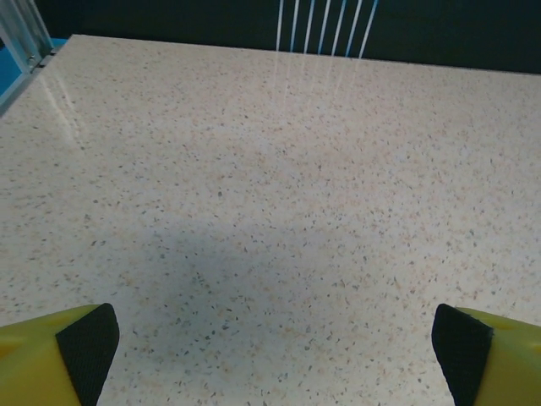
Operator: From where this photo was taken, how far away is the spot at pixel 51,16? Use centimeters.
Robot: 41.4 cm
Operator: From where this photo was taken, how far away is the spot at pixel 341,226? Use centimeters.
Robot: 26.5 cm
Operator: From where this photo was taken, how far away is the spot at pixel 391,263? Use centimeters.
Robot: 24.8 cm
Operator: From where this photo was taken, how far away is the spot at pixel 71,80? Use centimeters.
Robot: 36.0 cm
Operator: From where this photo was taken, how far away is the spot at pixel 302,22? Use centimeters.
Robot: 40.6 cm
Operator: From where this photo was taken, how far away is the spot at pixel 171,169? Use centimeters.
Robot: 28.9 cm
Operator: Calculate the distance from the spot at pixel 171,169 to the spot at pixel 391,263. Use centimeters.
Robot: 19.8 cm
